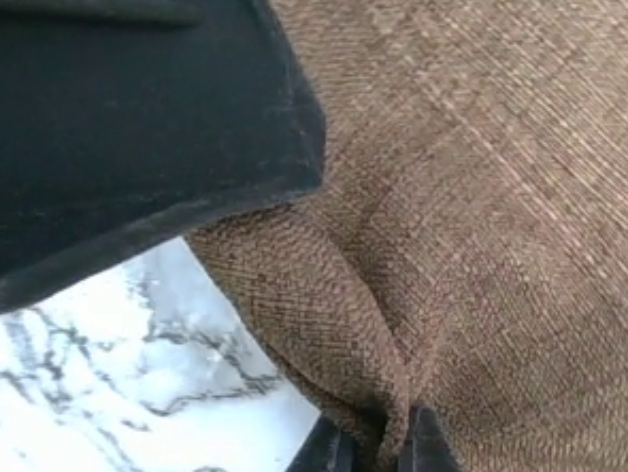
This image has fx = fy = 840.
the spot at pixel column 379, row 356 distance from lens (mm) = 131
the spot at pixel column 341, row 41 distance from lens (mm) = 143
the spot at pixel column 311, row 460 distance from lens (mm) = 117
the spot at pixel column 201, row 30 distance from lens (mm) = 100
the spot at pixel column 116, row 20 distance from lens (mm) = 88
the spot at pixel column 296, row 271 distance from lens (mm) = 129
